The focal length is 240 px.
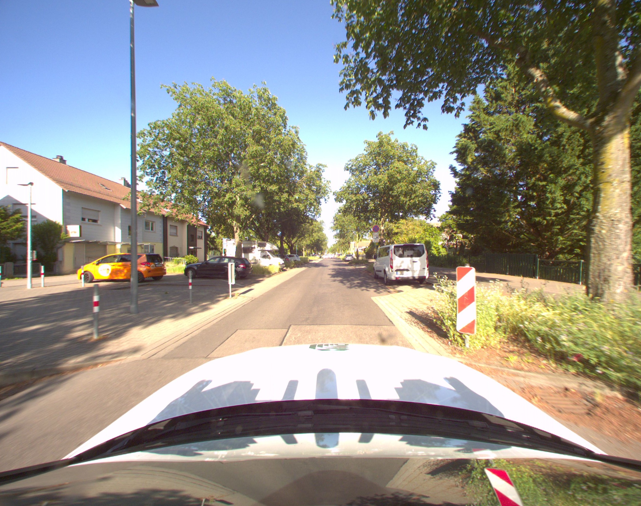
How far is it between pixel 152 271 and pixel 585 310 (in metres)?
16.1

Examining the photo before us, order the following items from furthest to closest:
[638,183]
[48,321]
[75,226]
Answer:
[75,226], [638,183], [48,321]

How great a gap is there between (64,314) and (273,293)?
5772mm

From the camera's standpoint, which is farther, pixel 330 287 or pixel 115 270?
pixel 115 270

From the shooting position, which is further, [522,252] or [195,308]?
[522,252]

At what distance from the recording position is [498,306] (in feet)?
14.2

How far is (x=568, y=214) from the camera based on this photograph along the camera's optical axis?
10.4m

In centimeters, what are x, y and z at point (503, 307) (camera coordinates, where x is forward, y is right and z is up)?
(434, 334, -99)

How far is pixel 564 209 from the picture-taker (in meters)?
10.0

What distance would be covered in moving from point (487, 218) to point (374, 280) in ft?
21.6

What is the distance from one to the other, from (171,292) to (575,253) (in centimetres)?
1657

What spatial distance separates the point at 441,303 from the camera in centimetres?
408

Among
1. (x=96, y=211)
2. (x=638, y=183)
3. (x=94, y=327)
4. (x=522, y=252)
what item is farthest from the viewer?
(x=96, y=211)

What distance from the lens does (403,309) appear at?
6.54 m

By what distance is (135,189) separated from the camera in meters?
6.52

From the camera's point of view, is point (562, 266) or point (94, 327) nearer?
point (94, 327)

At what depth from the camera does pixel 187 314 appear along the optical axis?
20.9 ft

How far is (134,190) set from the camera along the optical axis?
6.43 metres

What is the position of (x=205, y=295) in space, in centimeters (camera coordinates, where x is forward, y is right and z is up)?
(927, -435, -158)

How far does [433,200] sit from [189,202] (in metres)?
17.2

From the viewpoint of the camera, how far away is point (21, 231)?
1648 centimetres

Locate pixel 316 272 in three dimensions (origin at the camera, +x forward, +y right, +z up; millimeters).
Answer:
(20941, -332, -1642)

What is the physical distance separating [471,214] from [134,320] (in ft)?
48.4
